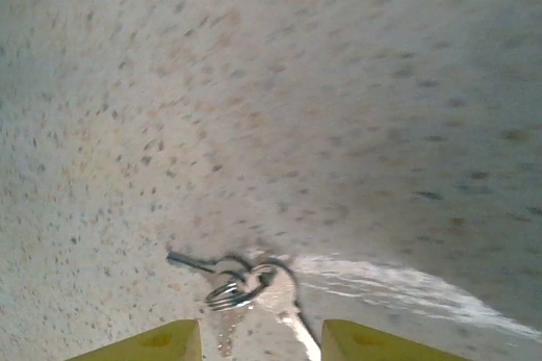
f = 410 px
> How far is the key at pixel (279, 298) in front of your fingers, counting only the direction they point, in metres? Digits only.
0.037
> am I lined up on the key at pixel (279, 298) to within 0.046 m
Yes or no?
Yes.
